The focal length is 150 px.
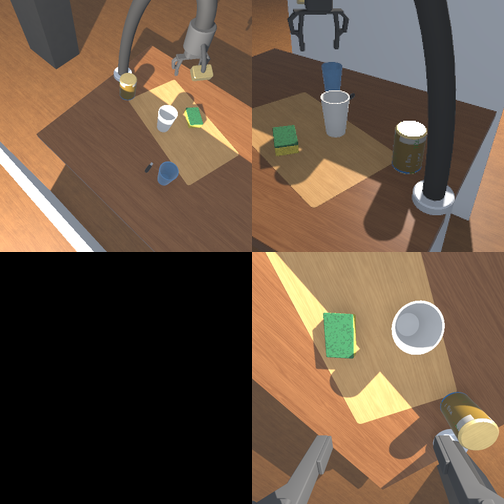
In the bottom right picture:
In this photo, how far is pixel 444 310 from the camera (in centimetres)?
30.4

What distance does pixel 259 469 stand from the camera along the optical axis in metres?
1.466

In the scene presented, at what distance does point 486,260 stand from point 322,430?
0.535m

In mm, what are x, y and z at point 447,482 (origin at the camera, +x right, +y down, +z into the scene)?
(528, 787, 1193)

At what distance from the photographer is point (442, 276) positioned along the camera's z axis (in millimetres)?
281

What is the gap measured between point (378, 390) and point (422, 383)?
0.110 meters

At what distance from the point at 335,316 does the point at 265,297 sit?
0.156 m

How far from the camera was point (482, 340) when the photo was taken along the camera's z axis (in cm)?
32.3

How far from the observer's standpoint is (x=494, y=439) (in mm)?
286

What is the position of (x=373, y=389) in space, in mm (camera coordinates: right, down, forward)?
(-11, 27, 381)

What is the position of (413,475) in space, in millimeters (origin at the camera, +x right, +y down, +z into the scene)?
(319, 864, 1413)

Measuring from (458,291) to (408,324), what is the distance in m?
0.114

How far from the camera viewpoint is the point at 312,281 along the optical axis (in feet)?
0.972

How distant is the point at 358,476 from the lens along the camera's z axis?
4.742ft

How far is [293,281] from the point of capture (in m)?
0.298

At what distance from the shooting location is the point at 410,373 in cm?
36.0
